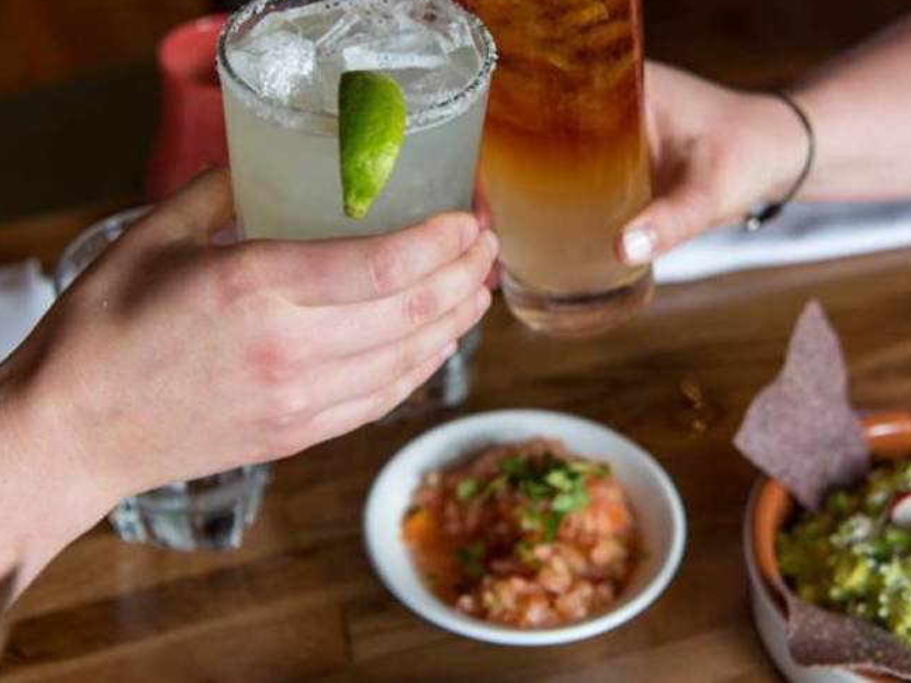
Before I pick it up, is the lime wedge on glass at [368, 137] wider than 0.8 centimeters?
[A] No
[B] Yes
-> [B]
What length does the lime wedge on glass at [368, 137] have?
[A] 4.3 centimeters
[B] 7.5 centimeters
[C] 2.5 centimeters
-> [A]
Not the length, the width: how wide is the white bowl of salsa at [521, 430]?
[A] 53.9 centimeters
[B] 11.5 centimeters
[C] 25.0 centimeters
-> [B]
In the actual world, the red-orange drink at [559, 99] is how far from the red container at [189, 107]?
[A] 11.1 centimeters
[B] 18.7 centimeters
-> [B]
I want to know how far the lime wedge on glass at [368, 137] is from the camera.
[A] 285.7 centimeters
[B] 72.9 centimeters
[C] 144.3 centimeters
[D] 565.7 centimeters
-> [B]
